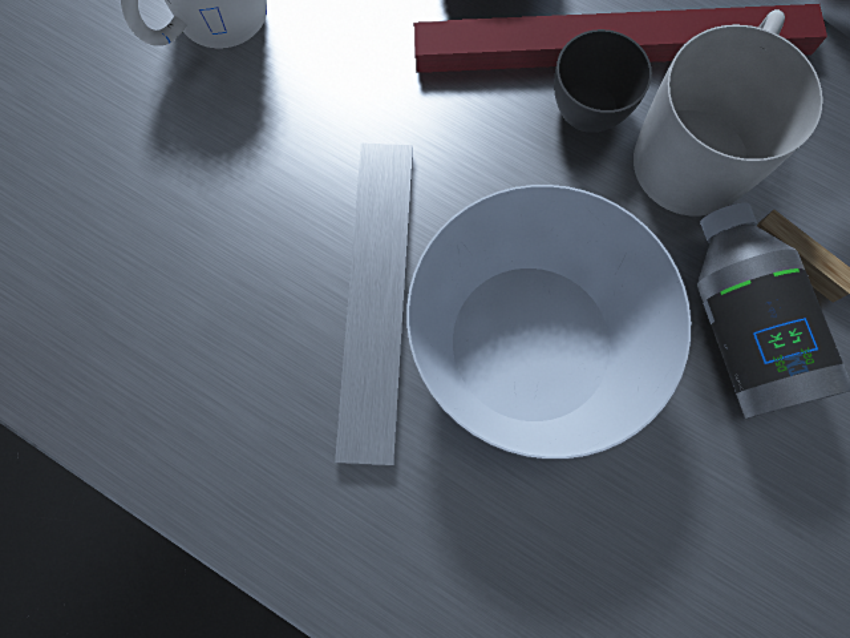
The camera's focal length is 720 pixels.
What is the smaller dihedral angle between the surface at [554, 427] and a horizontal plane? 60 degrees
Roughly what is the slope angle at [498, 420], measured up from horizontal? 60 degrees
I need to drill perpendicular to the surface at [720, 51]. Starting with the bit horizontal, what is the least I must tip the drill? 1 degree
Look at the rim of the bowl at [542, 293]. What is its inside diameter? 15cm
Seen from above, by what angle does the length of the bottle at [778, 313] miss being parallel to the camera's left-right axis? 76 degrees
